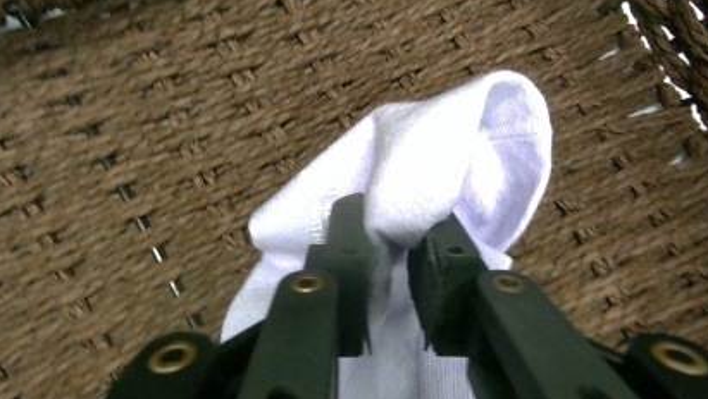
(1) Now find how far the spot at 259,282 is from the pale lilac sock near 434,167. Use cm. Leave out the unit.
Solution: 5.2
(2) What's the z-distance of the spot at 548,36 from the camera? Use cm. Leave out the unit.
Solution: 14.0
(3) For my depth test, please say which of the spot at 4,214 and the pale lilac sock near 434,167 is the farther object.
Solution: spot at 4,214
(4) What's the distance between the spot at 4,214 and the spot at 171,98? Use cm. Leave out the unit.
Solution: 5.9
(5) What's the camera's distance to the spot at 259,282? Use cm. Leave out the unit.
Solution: 9.4
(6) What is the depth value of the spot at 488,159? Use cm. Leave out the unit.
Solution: 9.8
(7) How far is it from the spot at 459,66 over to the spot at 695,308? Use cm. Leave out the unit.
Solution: 11.8
